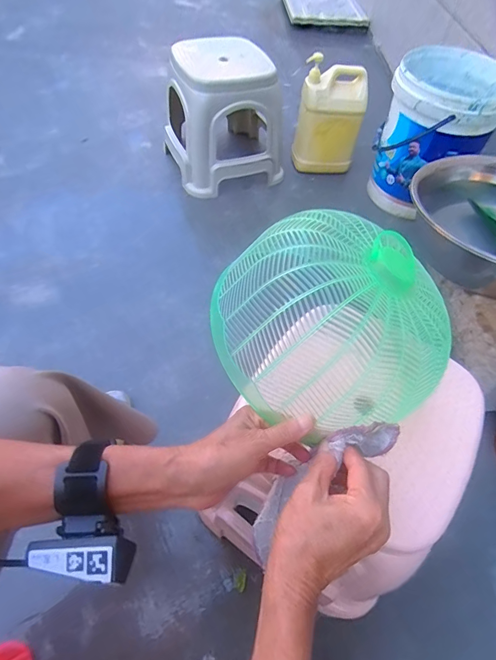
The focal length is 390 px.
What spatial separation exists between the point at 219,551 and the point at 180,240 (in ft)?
2.620

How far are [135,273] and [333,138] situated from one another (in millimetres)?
721

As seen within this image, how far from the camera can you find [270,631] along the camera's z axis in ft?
0.776

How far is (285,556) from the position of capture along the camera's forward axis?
0.846 ft

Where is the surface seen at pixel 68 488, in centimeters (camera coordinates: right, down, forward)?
(-12.7, 11.3, 27.6)

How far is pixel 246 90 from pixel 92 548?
106.4cm

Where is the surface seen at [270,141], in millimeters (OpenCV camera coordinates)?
(66, -547, 1158)

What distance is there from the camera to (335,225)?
1.173 feet

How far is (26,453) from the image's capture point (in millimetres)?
286

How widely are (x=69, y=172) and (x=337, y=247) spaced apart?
3.704 feet

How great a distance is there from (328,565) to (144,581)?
0.503 m

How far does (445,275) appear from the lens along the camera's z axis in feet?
2.910

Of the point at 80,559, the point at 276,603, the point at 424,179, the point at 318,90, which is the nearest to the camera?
the point at 276,603

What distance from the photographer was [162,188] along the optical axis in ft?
3.973

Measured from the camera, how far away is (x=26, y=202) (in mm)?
1098

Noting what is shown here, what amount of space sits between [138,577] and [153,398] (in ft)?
1.067

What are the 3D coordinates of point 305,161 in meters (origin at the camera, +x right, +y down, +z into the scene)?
(0.182, -0.526, 1.241)

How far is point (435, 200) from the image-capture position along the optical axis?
88.1cm

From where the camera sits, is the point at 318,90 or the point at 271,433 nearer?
the point at 271,433

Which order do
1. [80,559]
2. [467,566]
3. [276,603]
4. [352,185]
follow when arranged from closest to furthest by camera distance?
[276,603], [80,559], [467,566], [352,185]

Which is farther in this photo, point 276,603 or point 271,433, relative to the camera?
point 271,433

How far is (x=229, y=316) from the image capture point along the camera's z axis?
34.8 centimetres

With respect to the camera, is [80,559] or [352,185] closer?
[80,559]
